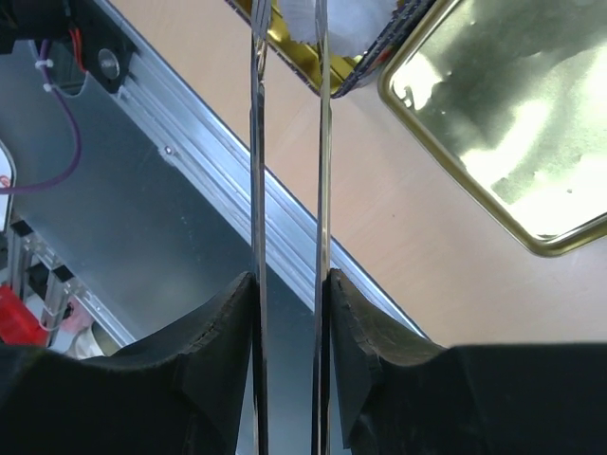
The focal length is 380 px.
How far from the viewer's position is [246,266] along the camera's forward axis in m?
0.439

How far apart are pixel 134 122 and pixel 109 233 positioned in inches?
8.48

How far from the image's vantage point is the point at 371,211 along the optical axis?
1.060 ft

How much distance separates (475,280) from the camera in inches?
11.90

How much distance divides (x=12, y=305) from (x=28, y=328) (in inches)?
2.52

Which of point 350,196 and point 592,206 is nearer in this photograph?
point 592,206

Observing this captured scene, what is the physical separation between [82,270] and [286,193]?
51.9 cm

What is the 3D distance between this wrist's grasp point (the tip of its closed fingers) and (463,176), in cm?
17.5

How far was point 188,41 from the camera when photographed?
339mm

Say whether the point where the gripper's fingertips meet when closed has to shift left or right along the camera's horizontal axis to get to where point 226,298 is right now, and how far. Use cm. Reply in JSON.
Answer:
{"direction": "left", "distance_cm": 1.8}

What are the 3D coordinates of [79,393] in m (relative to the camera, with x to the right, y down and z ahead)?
(-0.023, 0.017, 0.038)

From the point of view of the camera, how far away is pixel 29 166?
1.974 ft

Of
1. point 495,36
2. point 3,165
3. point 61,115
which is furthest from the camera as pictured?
point 3,165

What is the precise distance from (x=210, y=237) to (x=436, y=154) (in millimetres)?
282

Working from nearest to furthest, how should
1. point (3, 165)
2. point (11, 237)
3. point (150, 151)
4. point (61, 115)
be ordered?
point (150, 151) < point (61, 115) < point (3, 165) < point (11, 237)

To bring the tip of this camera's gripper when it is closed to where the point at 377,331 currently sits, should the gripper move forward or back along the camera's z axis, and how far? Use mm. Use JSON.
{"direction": "back", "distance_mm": 64}

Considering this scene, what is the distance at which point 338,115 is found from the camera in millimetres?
298

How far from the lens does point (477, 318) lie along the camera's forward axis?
317 millimetres

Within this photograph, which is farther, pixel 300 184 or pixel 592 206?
pixel 300 184

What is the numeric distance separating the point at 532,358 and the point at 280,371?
0.500 meters

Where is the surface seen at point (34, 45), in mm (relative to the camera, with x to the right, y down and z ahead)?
(-332, -227, 454)

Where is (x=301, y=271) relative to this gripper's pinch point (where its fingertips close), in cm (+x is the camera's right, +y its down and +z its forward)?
(0.1, 2.4, 24.6)

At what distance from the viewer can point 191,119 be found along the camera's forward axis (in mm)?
379

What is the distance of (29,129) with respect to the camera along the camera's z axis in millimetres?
550

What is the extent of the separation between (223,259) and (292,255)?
108 millimetres

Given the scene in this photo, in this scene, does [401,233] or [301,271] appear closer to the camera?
[401,233]

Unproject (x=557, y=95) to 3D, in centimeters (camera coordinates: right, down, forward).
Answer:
(14.9, -8.0, 21.9)
